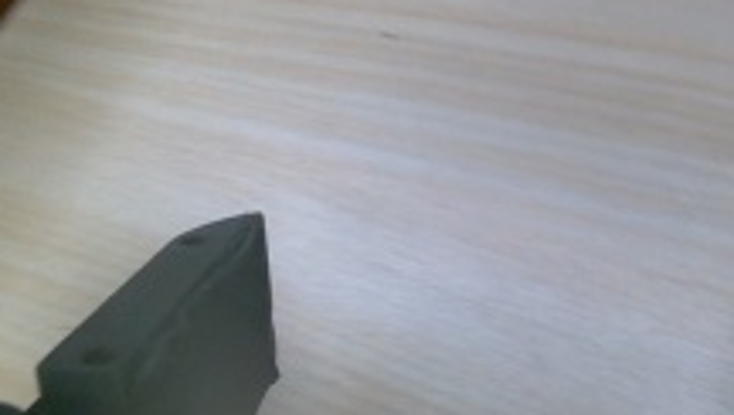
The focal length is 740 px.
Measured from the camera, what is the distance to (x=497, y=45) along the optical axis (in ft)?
0.47

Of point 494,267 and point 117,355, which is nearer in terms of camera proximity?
point 117,355

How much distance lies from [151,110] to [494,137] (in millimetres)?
72

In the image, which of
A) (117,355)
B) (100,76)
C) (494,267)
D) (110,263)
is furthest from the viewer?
(100,76)

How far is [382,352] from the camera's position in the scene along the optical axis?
124 millimetres

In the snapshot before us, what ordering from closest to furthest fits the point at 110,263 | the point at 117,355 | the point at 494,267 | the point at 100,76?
1. the point at 117,355
2. the point at 494,267
3. the point at 110,263
4. the point at 100,76

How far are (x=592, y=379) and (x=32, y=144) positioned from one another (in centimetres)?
12.2

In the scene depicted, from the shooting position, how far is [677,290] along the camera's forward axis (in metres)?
0.11

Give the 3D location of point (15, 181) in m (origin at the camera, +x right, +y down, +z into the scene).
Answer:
(-0.069, -0.005, 0.160)

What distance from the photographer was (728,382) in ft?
0.35

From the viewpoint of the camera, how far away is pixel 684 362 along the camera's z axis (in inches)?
4.30

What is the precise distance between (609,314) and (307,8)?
0.09m

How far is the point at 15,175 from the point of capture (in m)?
0.16

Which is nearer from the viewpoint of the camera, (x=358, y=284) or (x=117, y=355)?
(x=117, y=355)

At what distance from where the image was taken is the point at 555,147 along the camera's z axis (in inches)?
5.17

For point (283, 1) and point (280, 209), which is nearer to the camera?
point (280, 209)

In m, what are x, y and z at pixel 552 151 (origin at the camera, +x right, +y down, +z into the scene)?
(0.034, -0.010, 0.131)

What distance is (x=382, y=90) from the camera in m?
0.15

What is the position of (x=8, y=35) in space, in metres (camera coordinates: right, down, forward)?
(-0.079, -0.039, 0.179)

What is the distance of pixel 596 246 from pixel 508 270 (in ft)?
0.05

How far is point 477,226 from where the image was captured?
129 mm

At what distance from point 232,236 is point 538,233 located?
0.06m

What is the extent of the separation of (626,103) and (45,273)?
11.3cm
